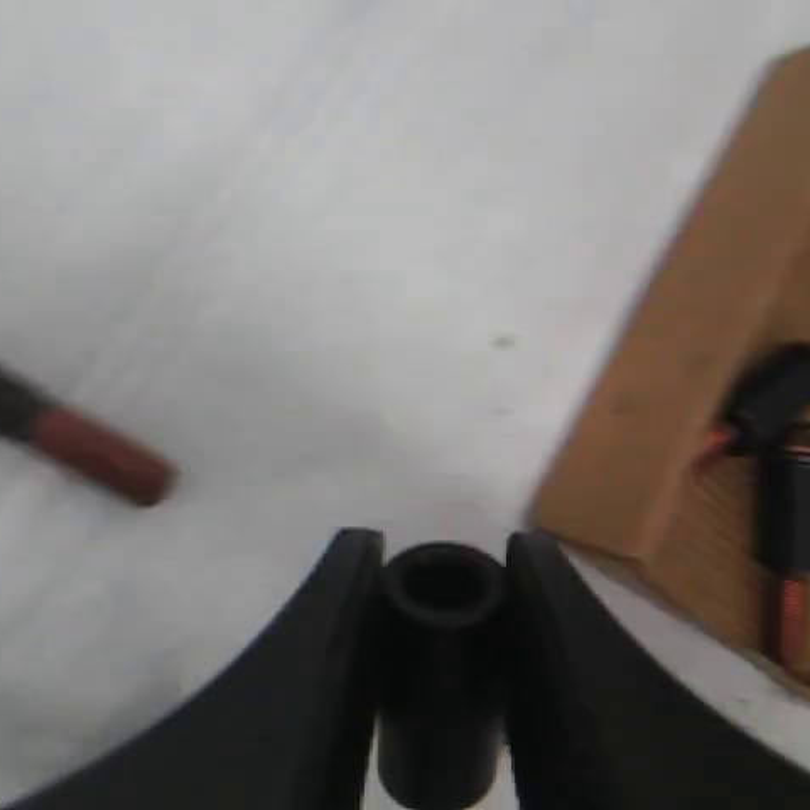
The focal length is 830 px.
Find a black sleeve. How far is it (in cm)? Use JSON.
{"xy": [437, 677], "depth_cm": 10.3}
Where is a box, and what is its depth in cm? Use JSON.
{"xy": [653, 407], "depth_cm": 19.6}
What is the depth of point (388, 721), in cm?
11.1
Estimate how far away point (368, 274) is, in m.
0.19
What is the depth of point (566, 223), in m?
0.21
